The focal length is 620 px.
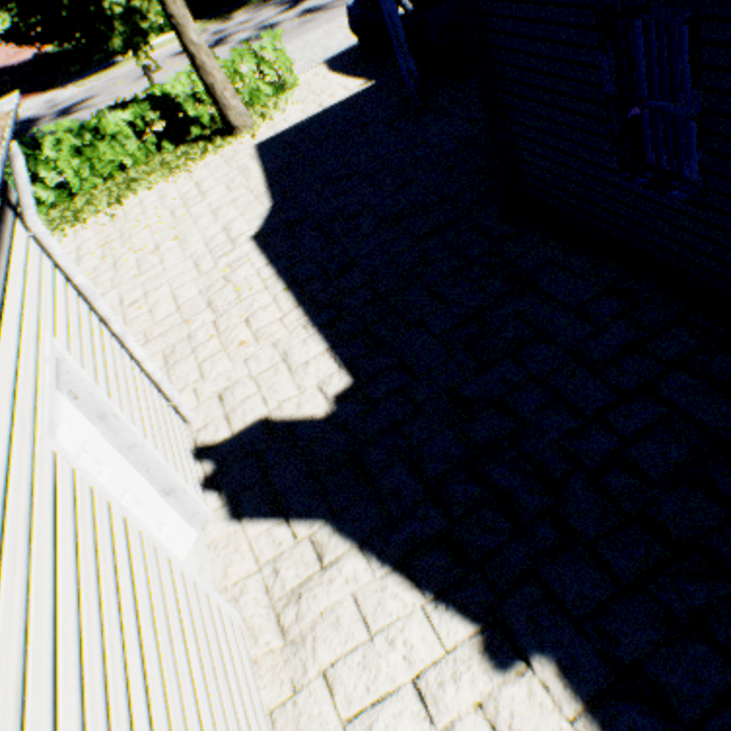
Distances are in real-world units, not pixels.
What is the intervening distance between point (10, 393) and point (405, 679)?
2.96 meters

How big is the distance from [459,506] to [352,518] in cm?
91

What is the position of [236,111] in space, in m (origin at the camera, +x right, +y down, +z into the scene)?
(-2.78, -5.56, 13.29)

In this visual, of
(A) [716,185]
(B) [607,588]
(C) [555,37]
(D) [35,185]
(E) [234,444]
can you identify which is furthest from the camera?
(D) [35,185]

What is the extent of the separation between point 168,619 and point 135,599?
1.14 feet

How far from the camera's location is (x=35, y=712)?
2318mm

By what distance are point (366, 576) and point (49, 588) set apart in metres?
2.53

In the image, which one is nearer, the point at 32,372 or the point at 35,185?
the point at 32,372

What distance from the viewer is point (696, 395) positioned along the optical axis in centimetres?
484

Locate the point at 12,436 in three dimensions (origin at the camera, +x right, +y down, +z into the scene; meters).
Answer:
(-1.73, 0.33, 3.21)

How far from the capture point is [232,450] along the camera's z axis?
6.39 m

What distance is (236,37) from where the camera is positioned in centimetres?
2177

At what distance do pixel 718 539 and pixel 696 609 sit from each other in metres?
0.50

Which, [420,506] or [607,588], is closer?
[607,588]

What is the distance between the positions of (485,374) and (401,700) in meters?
2.80

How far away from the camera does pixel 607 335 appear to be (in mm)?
5609

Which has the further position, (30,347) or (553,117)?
(553,117)

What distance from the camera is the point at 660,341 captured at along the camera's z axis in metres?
5.34

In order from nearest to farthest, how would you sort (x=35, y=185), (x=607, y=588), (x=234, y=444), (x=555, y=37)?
1. (x=607, y=588)
2. (x=555, y=37)
3. (x=234, y=444)
4. (x=35, y=185)

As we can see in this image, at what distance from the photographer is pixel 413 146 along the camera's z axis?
999 cm

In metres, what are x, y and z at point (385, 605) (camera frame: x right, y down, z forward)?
(0.17, 1.70, 4.63)

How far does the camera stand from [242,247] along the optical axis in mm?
9534

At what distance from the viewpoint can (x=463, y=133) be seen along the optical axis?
9701 mm
